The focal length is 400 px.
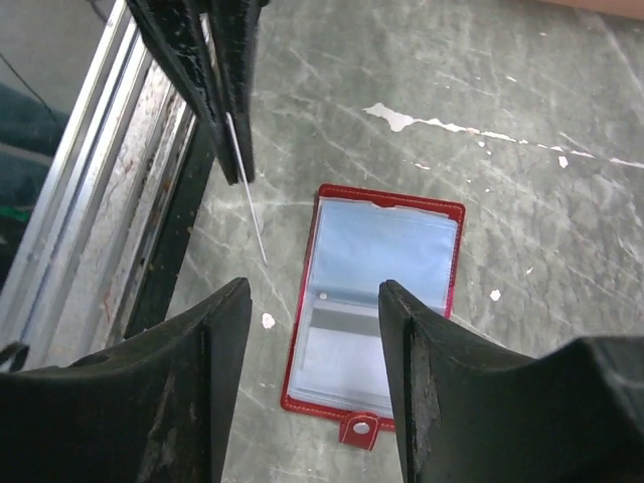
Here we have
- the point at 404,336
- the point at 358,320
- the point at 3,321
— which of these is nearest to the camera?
the point at 404,336

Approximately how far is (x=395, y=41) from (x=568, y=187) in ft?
0.56

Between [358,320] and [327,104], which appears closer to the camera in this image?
[358,320]

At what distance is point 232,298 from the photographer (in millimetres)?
128

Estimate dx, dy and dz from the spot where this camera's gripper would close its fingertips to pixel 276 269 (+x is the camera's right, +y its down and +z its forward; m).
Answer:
(-0.035, 0.005, 0.135)

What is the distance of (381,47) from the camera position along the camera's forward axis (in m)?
0.31

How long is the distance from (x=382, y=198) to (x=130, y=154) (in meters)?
0.20

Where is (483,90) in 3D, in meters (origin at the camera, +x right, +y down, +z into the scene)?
(0.118, -0.114, 0.301)

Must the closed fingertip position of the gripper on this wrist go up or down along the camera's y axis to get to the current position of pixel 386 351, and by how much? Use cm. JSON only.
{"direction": "down", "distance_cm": 2.1}

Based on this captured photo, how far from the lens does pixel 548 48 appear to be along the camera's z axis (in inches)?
12.00

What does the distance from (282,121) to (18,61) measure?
49.97 inches

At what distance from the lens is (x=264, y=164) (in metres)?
0.30

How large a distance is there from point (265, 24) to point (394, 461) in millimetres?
340

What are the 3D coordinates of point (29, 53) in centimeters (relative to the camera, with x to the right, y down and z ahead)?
(-87.1, -53.7, 113.8)

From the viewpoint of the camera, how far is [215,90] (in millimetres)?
143

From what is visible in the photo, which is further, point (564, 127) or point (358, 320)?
point (564, 127)

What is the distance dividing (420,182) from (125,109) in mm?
238

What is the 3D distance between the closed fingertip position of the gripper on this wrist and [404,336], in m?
0.05

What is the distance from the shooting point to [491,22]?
31.1 cm

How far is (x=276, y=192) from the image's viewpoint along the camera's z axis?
294 millimetres

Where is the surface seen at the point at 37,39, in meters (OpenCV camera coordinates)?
(-0.856, -0.583, 1.148)

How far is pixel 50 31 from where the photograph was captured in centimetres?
115.1

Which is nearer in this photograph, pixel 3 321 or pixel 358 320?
pixel 358 320

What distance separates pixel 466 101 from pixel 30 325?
36.4 cm

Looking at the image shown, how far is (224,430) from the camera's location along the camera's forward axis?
0.12 meters

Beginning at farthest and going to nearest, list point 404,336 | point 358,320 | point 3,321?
1. point 3,321
2. point 358,320
3. point 404,336

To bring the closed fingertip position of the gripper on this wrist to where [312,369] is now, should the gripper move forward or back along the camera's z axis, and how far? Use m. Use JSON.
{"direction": "forward", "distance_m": 0.106}
